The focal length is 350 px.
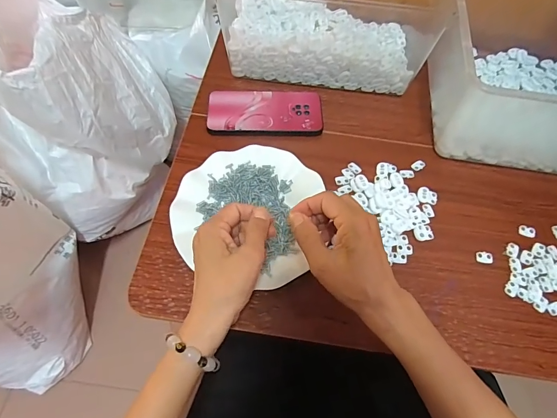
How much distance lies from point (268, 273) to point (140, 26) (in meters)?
0.775

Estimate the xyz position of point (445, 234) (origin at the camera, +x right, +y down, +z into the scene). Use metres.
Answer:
(0.207, 0.032, 0.436)

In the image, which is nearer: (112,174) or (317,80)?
(317,80)

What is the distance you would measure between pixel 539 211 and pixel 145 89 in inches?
28.63

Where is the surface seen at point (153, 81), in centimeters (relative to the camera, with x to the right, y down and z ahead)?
(-26.8, -27.4, 75.5)

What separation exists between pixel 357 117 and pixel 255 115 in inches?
5.93

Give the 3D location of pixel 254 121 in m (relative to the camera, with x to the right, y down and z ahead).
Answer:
(-0.034, -0.123, 0.495)

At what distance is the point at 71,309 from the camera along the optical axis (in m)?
0.754

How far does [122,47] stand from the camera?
0.719 metres

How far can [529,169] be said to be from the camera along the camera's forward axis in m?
0.477

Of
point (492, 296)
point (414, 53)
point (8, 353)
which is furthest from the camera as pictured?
point (8, 353)

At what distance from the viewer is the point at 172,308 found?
0.382 m

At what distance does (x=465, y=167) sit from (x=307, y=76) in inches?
10.29

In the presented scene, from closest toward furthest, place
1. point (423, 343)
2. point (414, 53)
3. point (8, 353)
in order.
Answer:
point (423, 343)
point (414, 53)
point (8, 353)

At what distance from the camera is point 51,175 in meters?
0.713

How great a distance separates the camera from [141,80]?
73.8 centimetres

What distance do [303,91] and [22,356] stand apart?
725 millimetres

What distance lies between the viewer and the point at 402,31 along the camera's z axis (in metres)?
0.585

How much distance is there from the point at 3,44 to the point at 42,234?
354mm

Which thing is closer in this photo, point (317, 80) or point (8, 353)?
point (317, 80)

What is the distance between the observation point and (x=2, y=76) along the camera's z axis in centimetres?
52.4

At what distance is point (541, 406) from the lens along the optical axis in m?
0.815

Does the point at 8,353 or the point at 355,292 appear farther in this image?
the point at 8,353
